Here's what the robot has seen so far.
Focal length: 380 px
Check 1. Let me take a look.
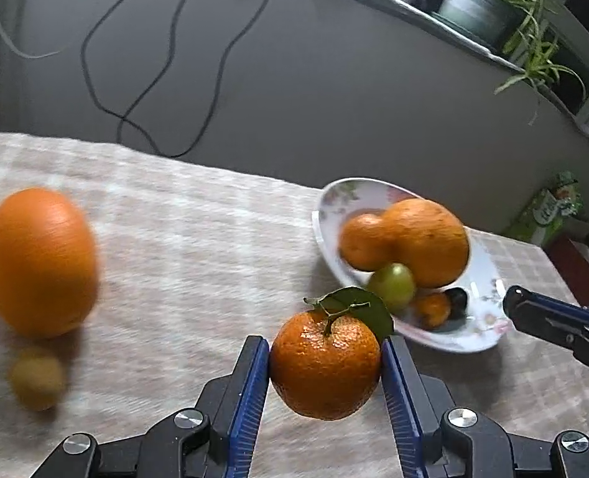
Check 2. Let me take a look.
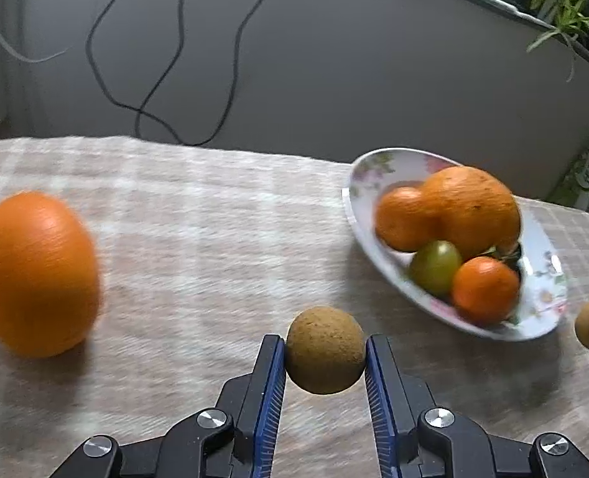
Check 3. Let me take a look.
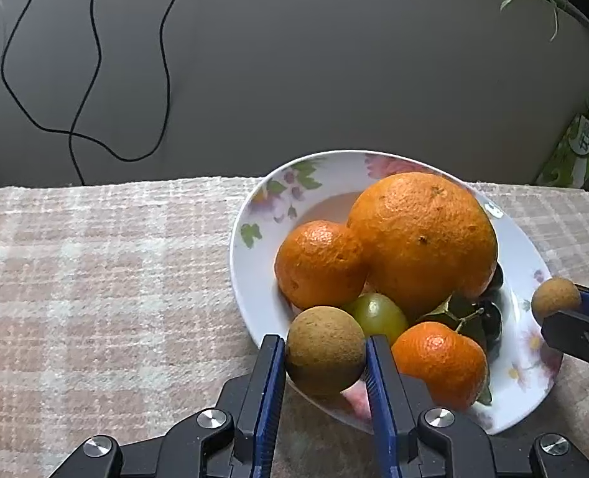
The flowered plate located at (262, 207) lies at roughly 0.189 m from the camera.
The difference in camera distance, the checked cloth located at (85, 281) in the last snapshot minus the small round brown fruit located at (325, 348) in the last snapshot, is 0.066 m.
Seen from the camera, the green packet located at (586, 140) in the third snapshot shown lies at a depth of 0.634 m.
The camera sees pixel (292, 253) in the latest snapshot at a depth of 0.152 m.
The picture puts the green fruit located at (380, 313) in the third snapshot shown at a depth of 0.148 m.
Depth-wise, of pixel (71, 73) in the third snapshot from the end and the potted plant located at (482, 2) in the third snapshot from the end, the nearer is pixel (71, 73) in the third snapshot from the end.
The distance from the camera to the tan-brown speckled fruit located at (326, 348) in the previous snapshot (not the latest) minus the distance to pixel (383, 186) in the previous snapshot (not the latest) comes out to -0.161 m.
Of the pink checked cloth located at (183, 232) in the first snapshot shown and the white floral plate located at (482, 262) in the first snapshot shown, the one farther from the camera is the white floral plate.
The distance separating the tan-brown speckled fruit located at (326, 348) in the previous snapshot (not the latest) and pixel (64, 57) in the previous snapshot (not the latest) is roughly 0.551 m.
